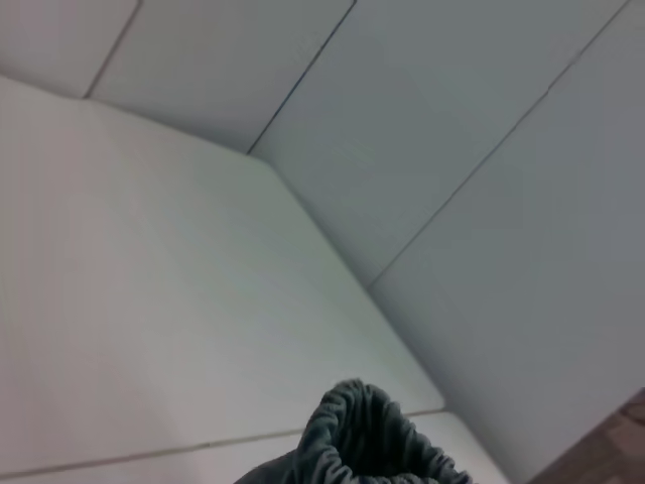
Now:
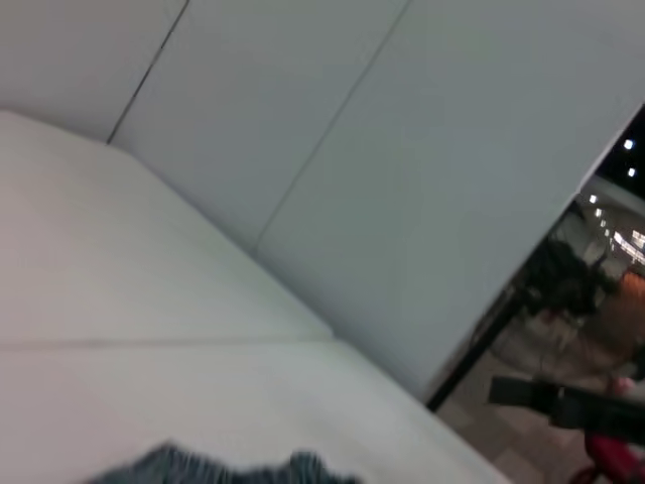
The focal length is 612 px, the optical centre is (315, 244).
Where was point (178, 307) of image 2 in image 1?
[287, 375]
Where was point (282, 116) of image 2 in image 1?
[425, 156]
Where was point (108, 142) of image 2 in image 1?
[249, 152]
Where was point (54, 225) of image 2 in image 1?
[186, 274]
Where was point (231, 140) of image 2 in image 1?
[368, 171]
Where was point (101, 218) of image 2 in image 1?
[230, 258]
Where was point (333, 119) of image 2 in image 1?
[479, 170]
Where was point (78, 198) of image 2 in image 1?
[212, 233]
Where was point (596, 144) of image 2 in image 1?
out of view
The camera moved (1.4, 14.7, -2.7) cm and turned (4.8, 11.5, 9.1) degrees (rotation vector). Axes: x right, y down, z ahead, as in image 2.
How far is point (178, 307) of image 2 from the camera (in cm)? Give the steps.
Match in image 1: (287, 375)
Lens distortion: small
Corrected for the turn = (287, 375) rotated by (-4.8, -11.5, -9.1) degrees = (186, 447)
Disparity in y = 447 - 307 = 140 px
Pixels from centre = 447 - 244 = 203 px
Depth = (focal length × move down - pixels from centre × move ahead) / disparity = (612 × 14.7 - 203 × (-2.7)) / 140 = (8996.4 - (-548.1)) / 140 = 9544.5 / 140 = 68.2 cm
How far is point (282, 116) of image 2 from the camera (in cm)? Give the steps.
Match in image 1: (425, 156)
Lens distortion: small
Corrected for the turn = (425, 156) rotated by (-4.8, -11.5, -9.1) degrees = (290, 202)
Disparity in y = 202 - 116 = 86 px
Pixels from centre = 202 - 244 = -42 px
Depth = (focal length × move down - pixels from centre × move ahead) / disparity = (612 × 14.7 - (-42) × (-2.7)) / 86 = (8996.4 - 113.4) / 86 = 8883 / 86 = 103.3 cm
